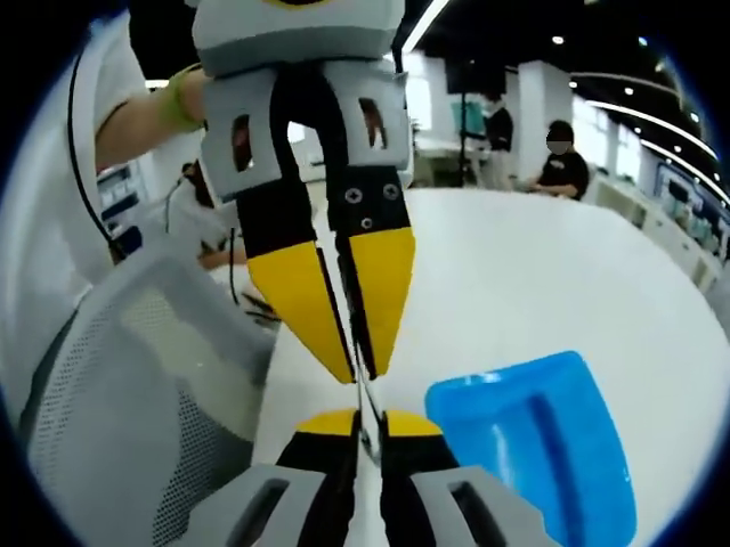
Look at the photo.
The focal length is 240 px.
The real-world distance between the spot at (501,169) and the spot at (170,244) is approximately 2.268 m.
The real-world distance between the spot at (478,421) and the spot at (311,144) is approximately 3.917 m.
The real-world distance between the spot at (465,352) and the spot at (274,253) is approximately 0.193 m.
The spot at (291,430) sits 0.157 m from the camera.
Of the spot at (274,253) and the spot at (311,144), the lower depth value goes to the spot at (274,253).
Looking through the camera, the spot at (478,421) is about 0.148 m away.
The scene depth at the spot at (465,352) is 0.204 m.
